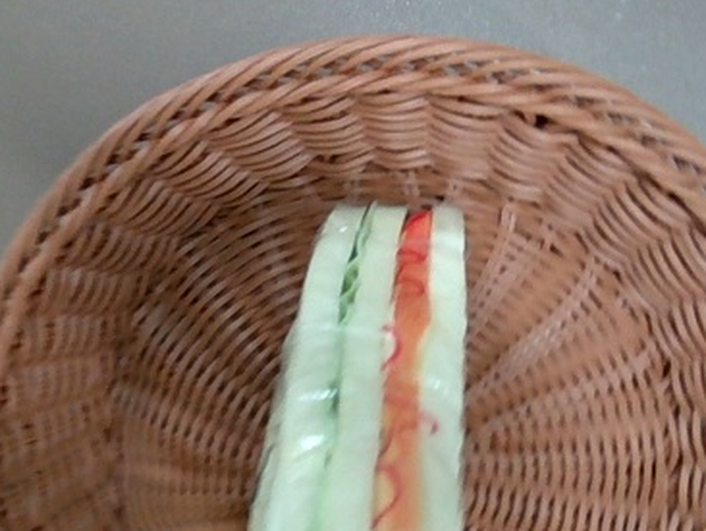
1. Checking: how far is the basket at (625, 365) from my camera right now? I need it in m. Leave out the unit.
0.272
2. farther from camera: the spot at pixel (363, 64) than the spot at pixel (232, 412)?
no
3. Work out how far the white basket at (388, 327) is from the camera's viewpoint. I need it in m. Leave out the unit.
no white basket in view
